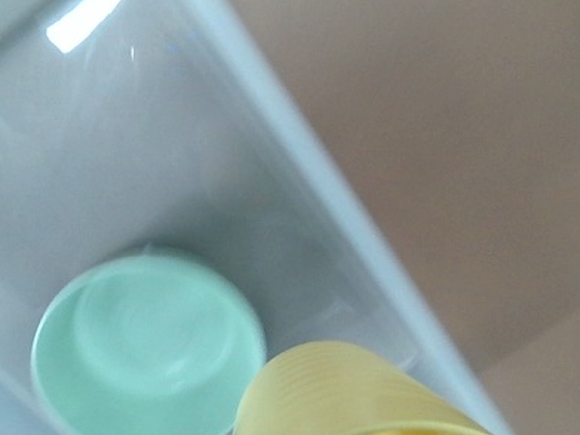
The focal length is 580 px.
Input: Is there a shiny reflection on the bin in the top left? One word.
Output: Yes
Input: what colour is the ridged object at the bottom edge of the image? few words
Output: Pale yellow
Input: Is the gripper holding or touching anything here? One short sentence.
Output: I can't tell, since no gripper fingers are clearly visible in the photo.
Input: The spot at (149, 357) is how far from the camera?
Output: 341 millimeters.
